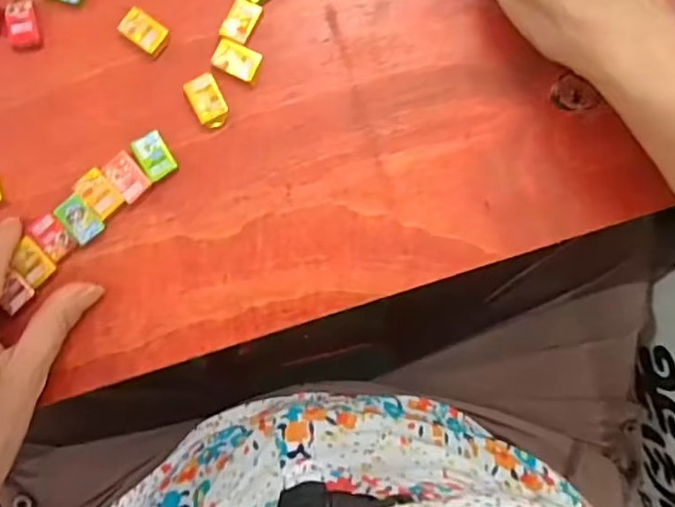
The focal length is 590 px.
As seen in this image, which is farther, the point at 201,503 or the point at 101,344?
the point at 201,503

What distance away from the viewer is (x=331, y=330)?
3.276 feet

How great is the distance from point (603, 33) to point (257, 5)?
179 millimetres

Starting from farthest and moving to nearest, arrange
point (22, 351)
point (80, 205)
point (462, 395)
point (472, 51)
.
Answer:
point (462, 395)
point (472, 51)
point (80, 205)
point (22, 351)

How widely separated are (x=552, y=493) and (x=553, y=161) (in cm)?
19.6

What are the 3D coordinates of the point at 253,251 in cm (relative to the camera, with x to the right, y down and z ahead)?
(-4.8, -0.3, 32.3)

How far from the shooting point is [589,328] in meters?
0.467

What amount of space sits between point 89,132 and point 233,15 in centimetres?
10.5

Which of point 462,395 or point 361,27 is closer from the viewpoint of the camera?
point 361,27

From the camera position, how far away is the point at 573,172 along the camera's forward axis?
34.4cm

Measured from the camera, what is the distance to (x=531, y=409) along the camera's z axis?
0.457 meters

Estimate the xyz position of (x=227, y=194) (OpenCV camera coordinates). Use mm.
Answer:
(-62, -34, 320)

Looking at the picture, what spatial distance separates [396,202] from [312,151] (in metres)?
0.055

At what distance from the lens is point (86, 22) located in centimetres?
30.6

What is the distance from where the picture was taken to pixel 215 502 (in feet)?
1.177

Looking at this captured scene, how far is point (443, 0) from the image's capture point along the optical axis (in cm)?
33.1

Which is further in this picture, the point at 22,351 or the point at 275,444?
the point at 275,444

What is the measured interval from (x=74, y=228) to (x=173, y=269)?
0.190 ft

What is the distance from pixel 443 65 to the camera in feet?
1.095

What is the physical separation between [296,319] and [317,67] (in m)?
0.141

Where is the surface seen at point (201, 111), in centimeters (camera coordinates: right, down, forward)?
(-7.6, -7.9, 31.1)

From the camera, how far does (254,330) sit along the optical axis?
32.5cm

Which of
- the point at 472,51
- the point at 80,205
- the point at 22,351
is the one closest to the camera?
the point at 22,351
